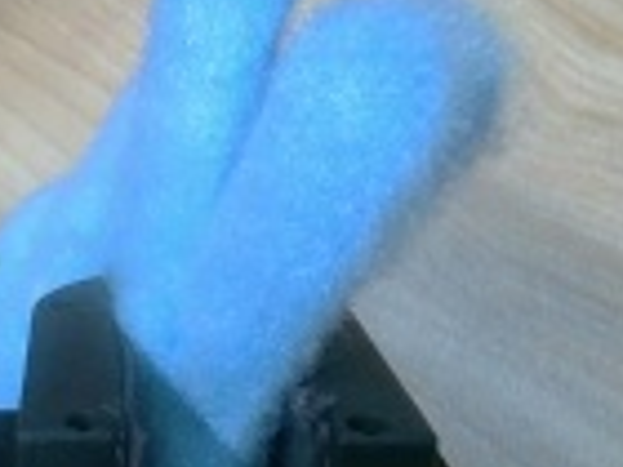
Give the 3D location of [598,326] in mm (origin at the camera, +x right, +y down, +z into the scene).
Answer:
(45, 16, 170)

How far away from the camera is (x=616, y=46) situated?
0.202 metres

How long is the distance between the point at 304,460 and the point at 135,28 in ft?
0.545

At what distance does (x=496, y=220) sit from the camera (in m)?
0.184

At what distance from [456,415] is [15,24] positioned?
0.475ft

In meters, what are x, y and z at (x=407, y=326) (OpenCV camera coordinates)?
(0.016, 0.016, 0.174)

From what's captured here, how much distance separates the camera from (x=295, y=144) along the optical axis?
0.302 feet

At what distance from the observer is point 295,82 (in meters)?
0.092

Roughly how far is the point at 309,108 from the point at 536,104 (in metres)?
0.114

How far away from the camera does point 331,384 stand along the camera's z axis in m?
0.084

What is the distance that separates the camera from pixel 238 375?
8.8 centimetres

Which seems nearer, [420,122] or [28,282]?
[420,122]

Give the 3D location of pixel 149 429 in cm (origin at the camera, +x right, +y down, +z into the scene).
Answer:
(-1.5, 1.8, 8.9)

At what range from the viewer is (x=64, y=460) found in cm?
7.0

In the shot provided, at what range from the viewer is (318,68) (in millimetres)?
92

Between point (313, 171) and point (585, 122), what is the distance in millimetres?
114

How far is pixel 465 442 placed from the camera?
0.530ft

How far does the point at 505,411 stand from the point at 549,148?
5.3 centimetres
